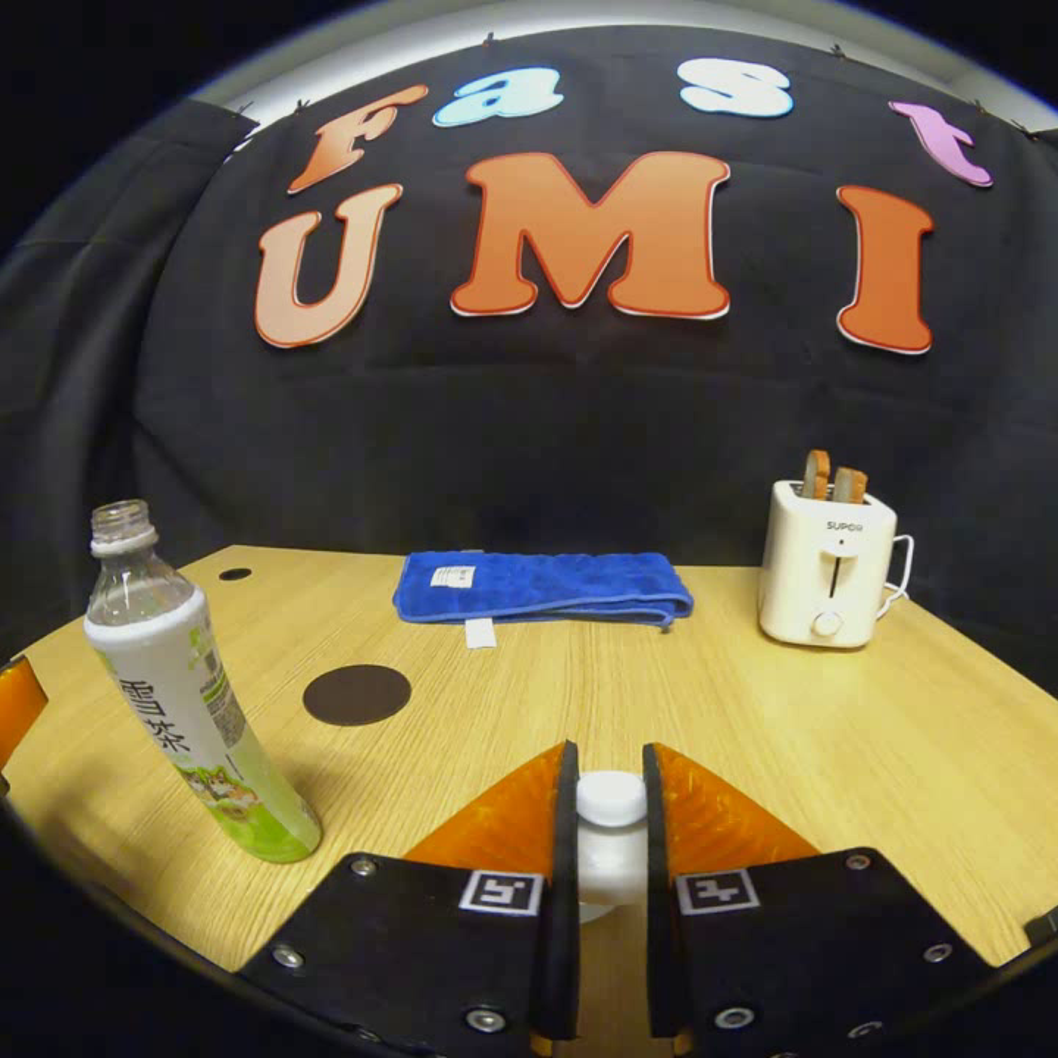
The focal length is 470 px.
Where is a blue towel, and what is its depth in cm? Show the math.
Pixel: (491, 585)
Opposite edges: (399, 585), (685, 590)
Apparent span = sqrt((685 - 399)^2 + (590 - 585)^2) = 286 px
Physical span: about 34.4 cm
Distance from the camera = focal length * physical span / apparent span = 470 * 34.4 / 286 = 56.5 cm
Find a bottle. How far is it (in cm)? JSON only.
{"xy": [609, 791], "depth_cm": 11.5}
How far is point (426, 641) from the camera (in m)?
0.443
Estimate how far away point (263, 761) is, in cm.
14.4
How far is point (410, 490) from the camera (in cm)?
65.4
